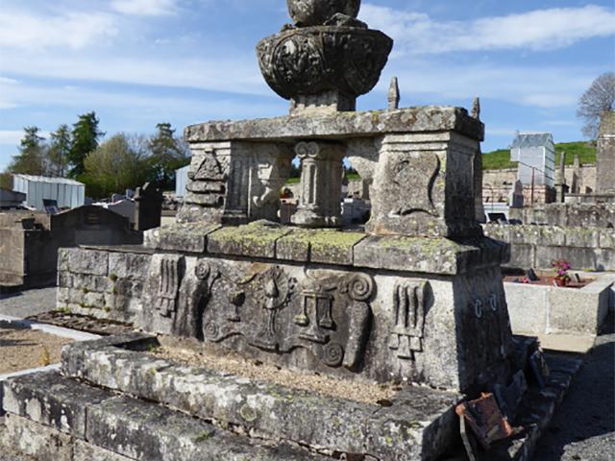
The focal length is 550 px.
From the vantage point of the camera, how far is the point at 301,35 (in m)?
4.18

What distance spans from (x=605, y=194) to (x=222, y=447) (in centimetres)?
1424

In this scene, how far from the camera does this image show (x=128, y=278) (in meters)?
7.52

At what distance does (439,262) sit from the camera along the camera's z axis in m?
3.34

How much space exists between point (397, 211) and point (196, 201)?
5.92 ft

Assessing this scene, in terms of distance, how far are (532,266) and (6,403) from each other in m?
8.30

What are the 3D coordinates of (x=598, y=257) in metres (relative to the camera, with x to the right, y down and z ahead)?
(4.82, 0.45, 9.12)

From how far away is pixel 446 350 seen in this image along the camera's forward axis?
3328 millimetres

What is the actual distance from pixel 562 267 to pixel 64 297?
7290mm

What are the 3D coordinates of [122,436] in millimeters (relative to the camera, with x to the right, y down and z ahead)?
(-1126, 1254, 3346)

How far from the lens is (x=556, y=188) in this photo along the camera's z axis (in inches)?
949

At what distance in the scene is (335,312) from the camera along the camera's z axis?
12.3ft

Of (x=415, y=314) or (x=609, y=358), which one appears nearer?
(x=415, y=314)

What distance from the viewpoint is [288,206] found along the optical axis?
690 inches

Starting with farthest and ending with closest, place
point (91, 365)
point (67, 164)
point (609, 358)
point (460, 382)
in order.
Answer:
point (67, 164) > point (609, 358) > point (91, 365) > point (460, 382)

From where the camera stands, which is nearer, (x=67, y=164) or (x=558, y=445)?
(x=558, y=445)

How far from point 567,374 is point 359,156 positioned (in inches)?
103

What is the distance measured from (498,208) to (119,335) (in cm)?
2166

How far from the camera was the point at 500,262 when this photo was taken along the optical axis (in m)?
4.13

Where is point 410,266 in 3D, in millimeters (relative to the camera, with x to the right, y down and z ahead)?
(647, 226, 3441)

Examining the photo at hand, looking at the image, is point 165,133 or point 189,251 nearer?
point 189,251

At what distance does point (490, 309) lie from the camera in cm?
394

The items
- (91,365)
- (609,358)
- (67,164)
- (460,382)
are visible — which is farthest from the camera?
(67,164)
